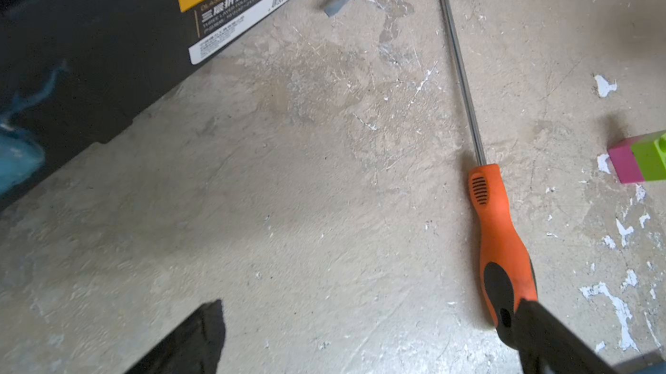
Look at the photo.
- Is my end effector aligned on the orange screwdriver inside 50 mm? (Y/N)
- N.
